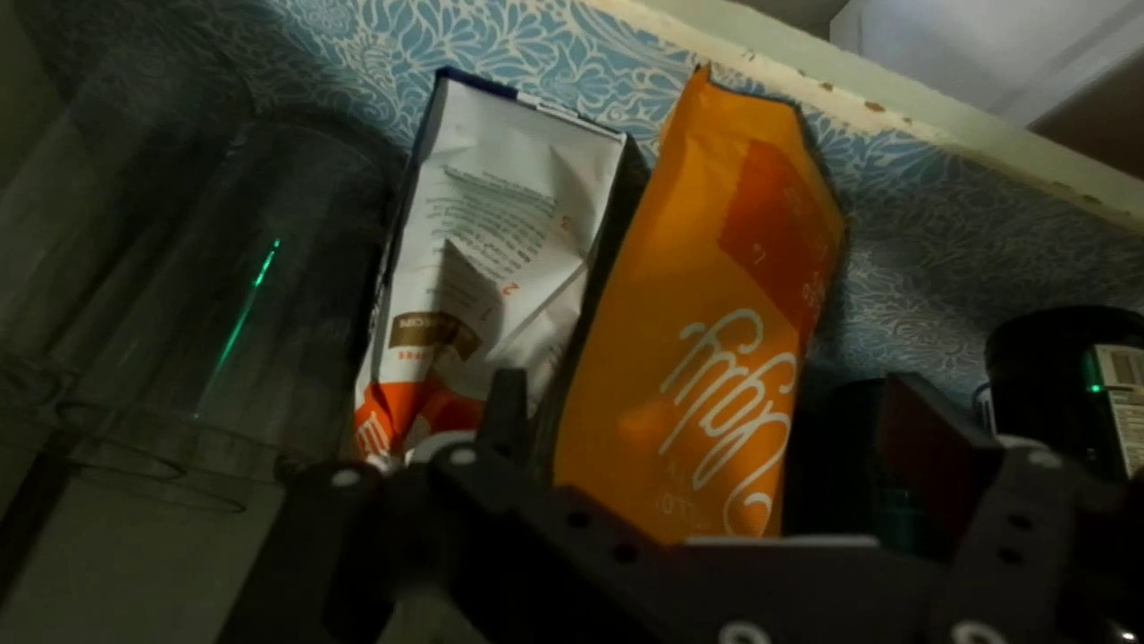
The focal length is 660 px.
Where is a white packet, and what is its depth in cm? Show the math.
Position in the image: (500, 224)
Edges: (384, 256), (576, 319)
Apparent size = √((576 - 384)² + (319 - 256)²) = 202 px
True size ≈ 6.6 cm
Distance from the camera = focal length · true size / apparent size = 660 · 6.6 / 202 = 21.6 cm
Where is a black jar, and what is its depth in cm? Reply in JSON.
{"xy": [1042, 385], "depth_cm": 28.9}
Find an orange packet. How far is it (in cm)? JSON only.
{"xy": [715, 295], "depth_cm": 21.8}
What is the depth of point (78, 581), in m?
0.372
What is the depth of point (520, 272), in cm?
21.1
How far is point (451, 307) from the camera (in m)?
0.210
